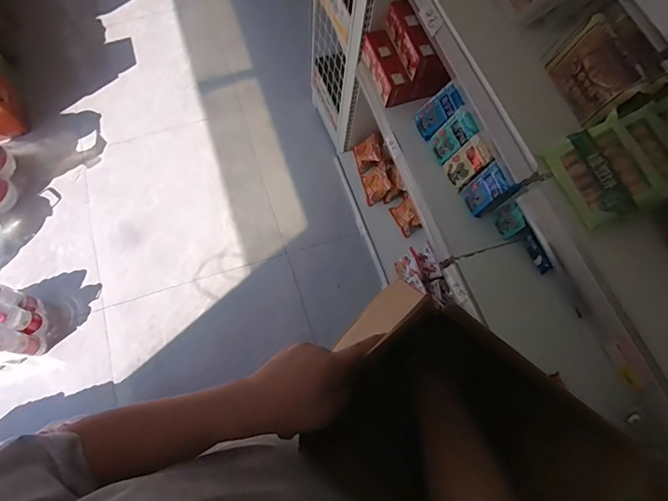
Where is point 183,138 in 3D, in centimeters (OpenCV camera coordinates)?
(-72.7, -53.8, 184.4)

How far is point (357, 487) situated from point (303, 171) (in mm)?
1488

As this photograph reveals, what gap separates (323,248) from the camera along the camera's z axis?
1.738 meters

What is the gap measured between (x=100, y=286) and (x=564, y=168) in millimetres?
1654

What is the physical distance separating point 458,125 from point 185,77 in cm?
149.3

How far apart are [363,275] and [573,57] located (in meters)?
1.094

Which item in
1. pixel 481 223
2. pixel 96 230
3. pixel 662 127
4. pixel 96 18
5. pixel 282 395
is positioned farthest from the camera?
pixel 96 18

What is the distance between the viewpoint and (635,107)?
673 millimetres

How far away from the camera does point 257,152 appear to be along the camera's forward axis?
185.1 cm

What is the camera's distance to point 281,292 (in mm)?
1699

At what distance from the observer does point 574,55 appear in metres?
0.712

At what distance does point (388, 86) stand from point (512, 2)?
424 mm

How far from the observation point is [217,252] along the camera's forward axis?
174.3 cm

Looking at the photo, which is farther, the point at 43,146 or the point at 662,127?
the point at 43,146

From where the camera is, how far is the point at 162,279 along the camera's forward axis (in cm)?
168.7

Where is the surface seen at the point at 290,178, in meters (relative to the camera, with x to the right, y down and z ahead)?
(-0.205, -0.333, 1.824)

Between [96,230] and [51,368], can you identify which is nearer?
[51,368]

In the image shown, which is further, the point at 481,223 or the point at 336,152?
the point at 336,152

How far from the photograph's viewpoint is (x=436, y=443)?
488mm

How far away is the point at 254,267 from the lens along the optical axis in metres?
1.715

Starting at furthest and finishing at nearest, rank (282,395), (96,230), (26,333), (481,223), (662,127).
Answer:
1. (96,230)
2. (26,333)
3. (481,223)
4. (662,127)
5. (282,395)

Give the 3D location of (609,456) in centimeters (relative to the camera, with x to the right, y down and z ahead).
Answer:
(24.4, 18.4, 38.4)

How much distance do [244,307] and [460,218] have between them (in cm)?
94.1
